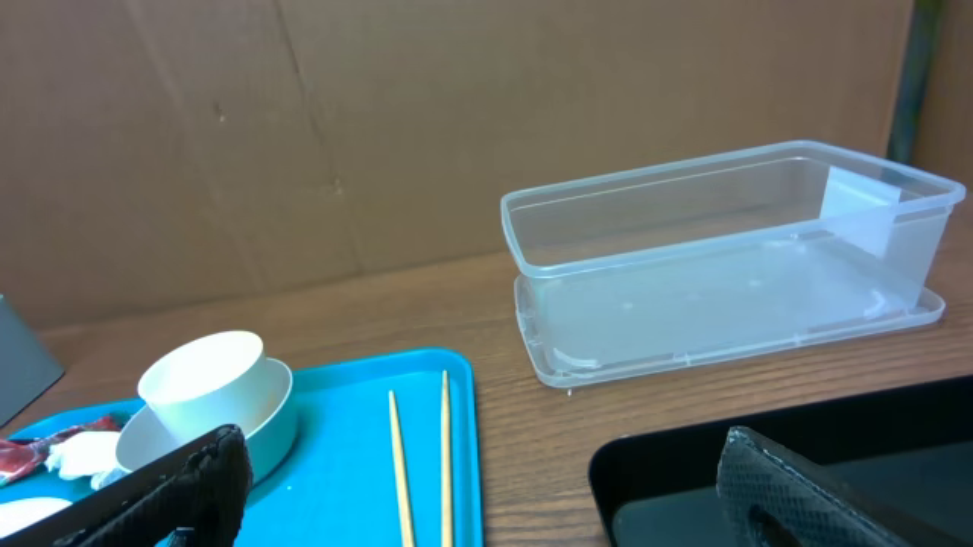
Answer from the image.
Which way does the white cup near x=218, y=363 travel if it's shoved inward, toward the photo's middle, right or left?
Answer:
right
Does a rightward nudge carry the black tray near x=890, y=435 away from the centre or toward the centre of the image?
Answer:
away from the centre
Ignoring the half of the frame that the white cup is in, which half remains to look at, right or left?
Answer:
right
